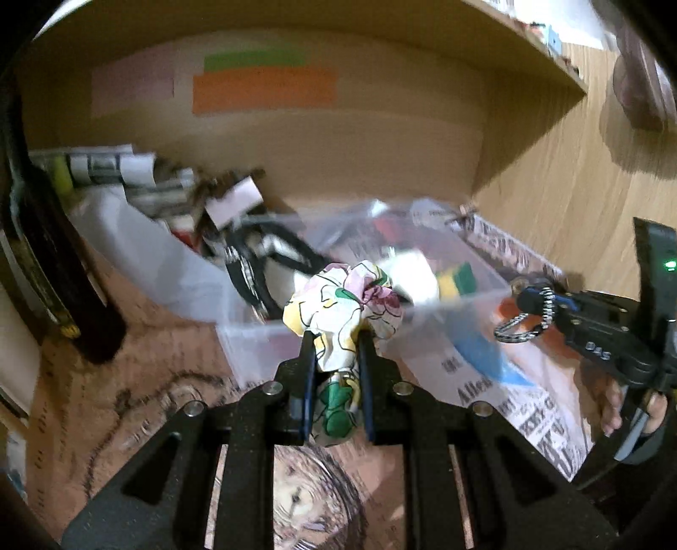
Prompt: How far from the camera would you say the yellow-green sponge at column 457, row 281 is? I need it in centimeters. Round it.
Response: It's 22 centimeters away.

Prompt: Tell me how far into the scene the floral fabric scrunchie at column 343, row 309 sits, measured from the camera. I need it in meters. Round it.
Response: Depth: 0.11 meters.

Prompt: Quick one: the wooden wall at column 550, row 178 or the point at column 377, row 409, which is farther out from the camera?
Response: The wooden wall at column 550, row 178, I'd say.

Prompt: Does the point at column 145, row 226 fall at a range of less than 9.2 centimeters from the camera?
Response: no

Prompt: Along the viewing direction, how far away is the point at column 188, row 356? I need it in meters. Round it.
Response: About 0.21 meters.

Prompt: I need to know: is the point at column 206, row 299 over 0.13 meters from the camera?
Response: yes

